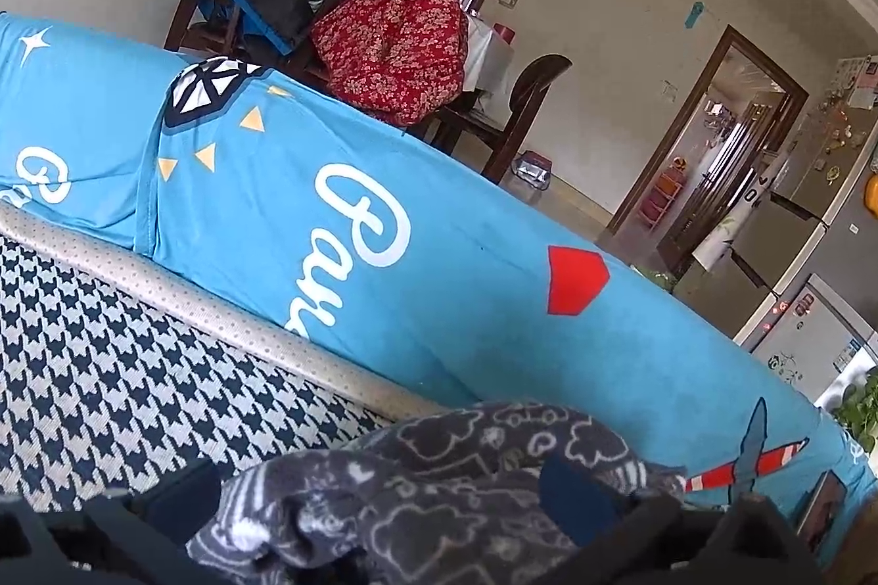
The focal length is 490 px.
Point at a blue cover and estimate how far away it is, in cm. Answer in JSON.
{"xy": [238, 211], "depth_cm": 35.1}
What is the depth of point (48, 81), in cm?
31.2
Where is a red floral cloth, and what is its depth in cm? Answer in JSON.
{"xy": [389, 27], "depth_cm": 101.3}
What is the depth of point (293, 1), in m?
1.061
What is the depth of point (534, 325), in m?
0.375
